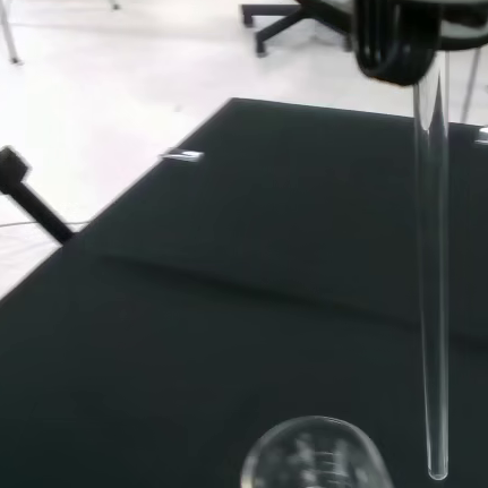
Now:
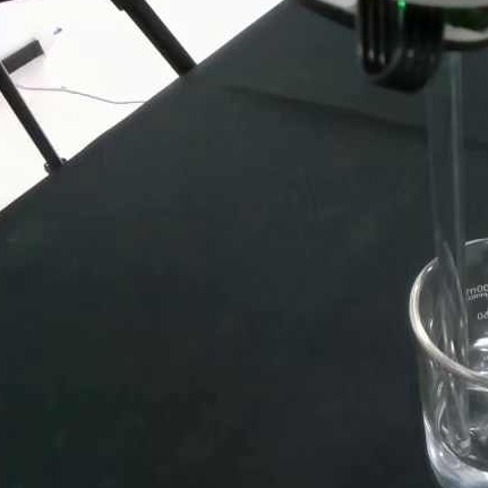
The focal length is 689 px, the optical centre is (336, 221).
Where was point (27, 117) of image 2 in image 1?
out of view
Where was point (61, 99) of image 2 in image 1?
out of view
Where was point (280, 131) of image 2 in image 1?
[150, 298]
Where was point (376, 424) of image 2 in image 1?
out of view
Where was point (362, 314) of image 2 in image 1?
[220, 465]
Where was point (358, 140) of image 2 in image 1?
[217, 303]
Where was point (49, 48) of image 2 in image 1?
out of view
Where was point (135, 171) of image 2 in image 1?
[19, 345]
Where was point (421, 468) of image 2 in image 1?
out of view
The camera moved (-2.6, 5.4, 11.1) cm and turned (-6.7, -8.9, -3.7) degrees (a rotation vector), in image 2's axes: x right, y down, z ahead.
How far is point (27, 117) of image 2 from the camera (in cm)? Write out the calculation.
Match in image 1: out of view, so can't triangulate
Estimated depth ≈ 96.2 cm
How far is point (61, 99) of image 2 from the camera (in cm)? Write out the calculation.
Match in image 1: out of view, so can't triangulate
Estimated depth ≈ 192.0 cm
